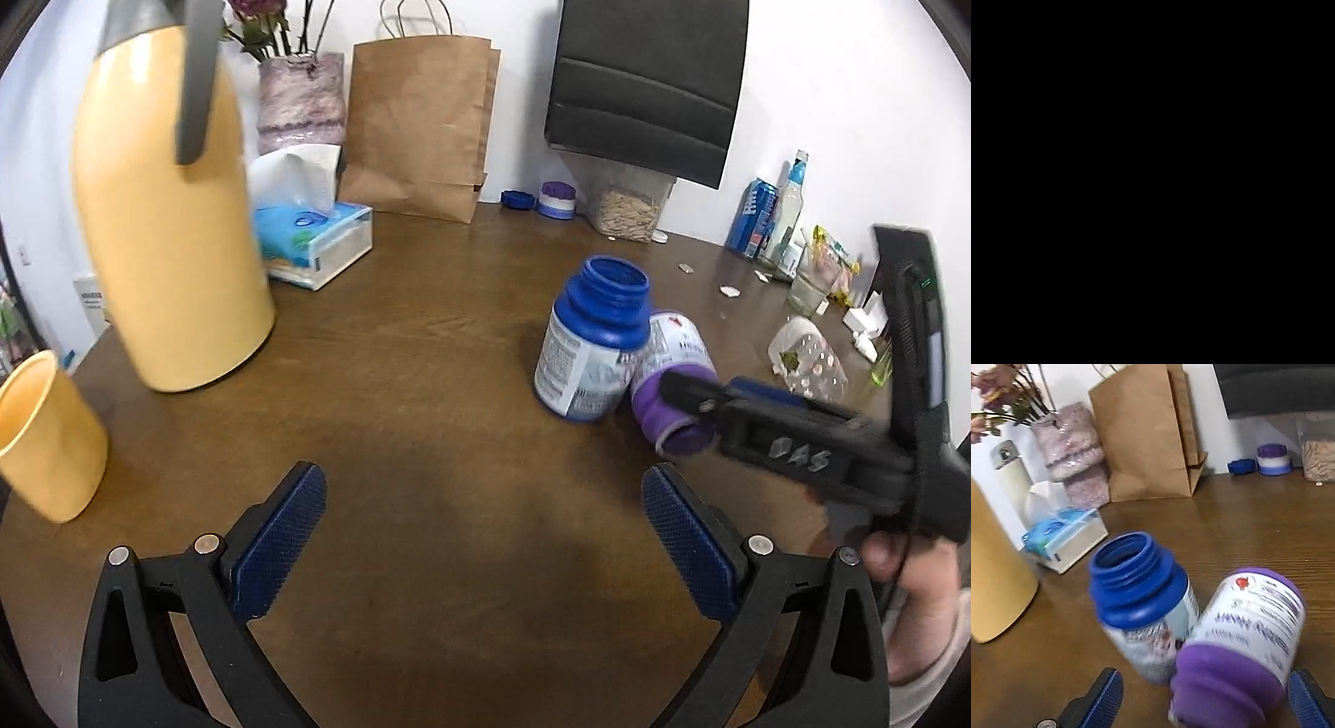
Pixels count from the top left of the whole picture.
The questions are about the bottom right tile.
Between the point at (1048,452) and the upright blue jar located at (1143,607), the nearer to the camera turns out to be the upright blue jar located at (1143,607).
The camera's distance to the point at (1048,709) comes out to 19.8 cm.
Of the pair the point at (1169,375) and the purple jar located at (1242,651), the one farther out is the point at (1169,375).
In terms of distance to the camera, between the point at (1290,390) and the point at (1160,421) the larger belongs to the point at (1160,421).
